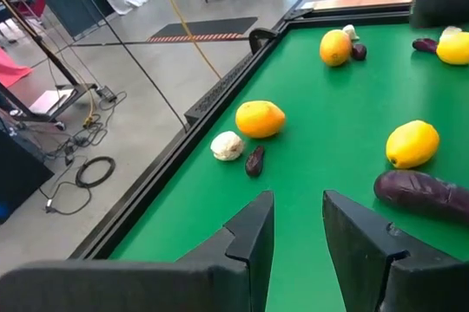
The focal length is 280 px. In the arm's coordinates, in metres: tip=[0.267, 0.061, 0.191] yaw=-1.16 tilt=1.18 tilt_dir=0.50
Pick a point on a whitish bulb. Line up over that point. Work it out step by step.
Whitish bulb: pixel (227, 146)
Spot straight below the gripper: below the image
Gap right in the image ~ -0.112 m
Gap up in the image ~ 0.244 m
Image right, in the arm's axes = (cos(yaw), sin(yaw)) = (cos(-1.16), sin(-1.16)) = (0.399, -0.917)
Image up, in the arm's axes = (-sin(yaw), cos(yaw)) = (0.917, 0.399)
Move = gap right * image right + gap up * image up = -0.112 * (0.399, -0.917) + 0.244 * (0.917, 0.399) = (0.179, 0.200) m
Target = tip + move = (0.267, 0.061) + (0.179, 0.200) = (0.446, 0.261) m
Distance to move = sqrt(0.179**2 + 0.200**2) = 0.268 m
Lined up before moving (within 0.02 m)? 0.268 >= 0.02, so no
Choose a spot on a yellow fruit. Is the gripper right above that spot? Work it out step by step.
Yellow fruit: pixel (413, 139)
Spot straight below the gripper: below the image
Gap right in the image ~ 0.123 m
Gap up in the image ~ 0.183 m
Image right, in the arm's axes = (cos(yaw), sin(yaw)) = (cos(-1.16), sin(-1.16)) = (0.399, -0.917)
Image up, in the arm's axes = (-sin(yaw), cos(yaw)) = (0.917, 0.399)
Move = gap right * image right + gap up * image up = 0.123 * (0.399, -0.917) + 0.183 * (0.917, 0.399) = (0.217, -0.040) m
Target = tip + move = (0.267, 0.061) + (0.217, -0.040) = (0.484, 0.021) m
Distance to move = sqrt(0.217**2 + (-0.040)**2) = 0.221 m
Lined up (within 0.02 m)? 0.221 >= 0.02, so no
